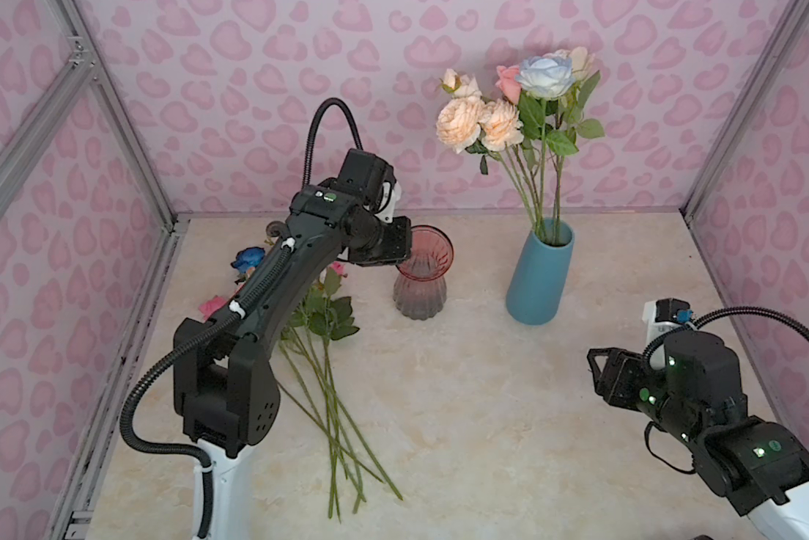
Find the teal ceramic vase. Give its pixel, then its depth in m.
(534, 296), 1.034 m
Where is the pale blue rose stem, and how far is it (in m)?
(545, 78), 0.732 m
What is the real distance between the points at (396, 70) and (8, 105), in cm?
61.4
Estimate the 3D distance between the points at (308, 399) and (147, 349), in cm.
33.7
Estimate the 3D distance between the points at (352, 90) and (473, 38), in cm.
24.0
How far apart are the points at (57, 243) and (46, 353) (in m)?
0.179
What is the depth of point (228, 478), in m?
0.582
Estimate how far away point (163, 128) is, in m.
1.097
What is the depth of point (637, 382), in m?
0.668
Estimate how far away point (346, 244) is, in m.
0.676
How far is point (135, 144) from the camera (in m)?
1.092
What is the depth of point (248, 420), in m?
0.540
